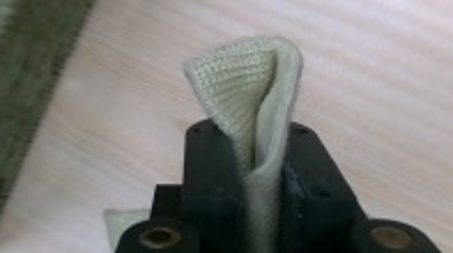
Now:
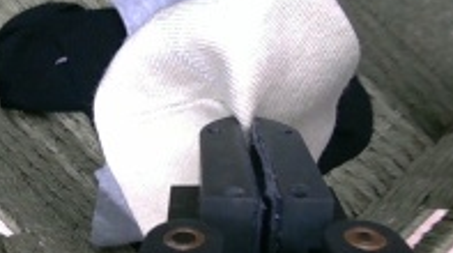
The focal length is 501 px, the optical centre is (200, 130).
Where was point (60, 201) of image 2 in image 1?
out of view
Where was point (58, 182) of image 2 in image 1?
out of view
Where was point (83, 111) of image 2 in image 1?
out of view
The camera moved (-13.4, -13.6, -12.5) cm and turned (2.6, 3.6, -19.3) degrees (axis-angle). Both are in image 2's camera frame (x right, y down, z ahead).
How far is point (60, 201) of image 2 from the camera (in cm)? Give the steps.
Same point in image 1: out of view, so can't triangulate
Estimated depth ≈ 34.2 cm
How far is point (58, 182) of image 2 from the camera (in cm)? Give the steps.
Same point in image 1: out of view, so can't triangulate
Estimated depth ≈ 34.2 cm
